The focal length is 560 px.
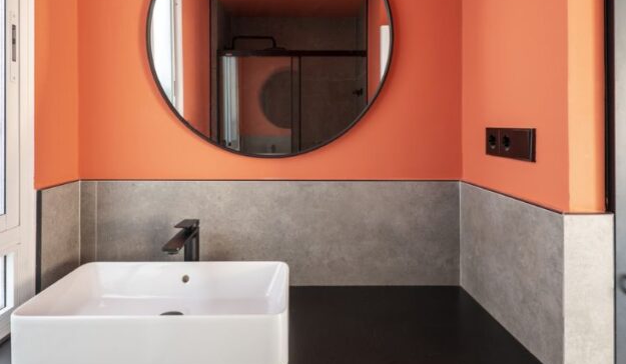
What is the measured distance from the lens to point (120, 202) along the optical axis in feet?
6.17

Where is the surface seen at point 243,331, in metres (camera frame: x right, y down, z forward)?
(-0.15, 0.33, 1.23)

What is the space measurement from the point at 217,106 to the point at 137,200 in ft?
1.37

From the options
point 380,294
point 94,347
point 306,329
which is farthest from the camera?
point 380,294

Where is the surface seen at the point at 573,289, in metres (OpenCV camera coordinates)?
(0.53, 0.22, 1.17)

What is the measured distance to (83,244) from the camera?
1.89 meters

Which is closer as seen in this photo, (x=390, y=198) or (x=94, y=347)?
(x=94, y=347)

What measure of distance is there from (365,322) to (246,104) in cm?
80

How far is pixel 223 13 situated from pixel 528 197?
1125 mm

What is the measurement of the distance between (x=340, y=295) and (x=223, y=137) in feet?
2.12

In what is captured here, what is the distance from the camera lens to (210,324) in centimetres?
122

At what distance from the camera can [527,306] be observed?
136cm

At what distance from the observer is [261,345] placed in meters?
1.23

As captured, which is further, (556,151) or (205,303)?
(205,303)

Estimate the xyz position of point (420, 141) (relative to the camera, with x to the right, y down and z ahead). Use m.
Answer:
(0.36, -0.14, 1.91)

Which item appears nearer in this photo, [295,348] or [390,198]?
[295,348]

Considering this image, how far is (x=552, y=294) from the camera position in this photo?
122 centimetres

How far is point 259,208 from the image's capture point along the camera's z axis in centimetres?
189

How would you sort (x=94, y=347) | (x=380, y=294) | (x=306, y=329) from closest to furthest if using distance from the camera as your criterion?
(x=94, y=347), (x=306, y=329), (x=380, y=294)

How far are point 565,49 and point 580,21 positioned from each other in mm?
63

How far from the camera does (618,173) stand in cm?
116

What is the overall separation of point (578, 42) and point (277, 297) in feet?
3.27

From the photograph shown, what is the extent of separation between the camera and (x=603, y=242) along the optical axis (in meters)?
1.17
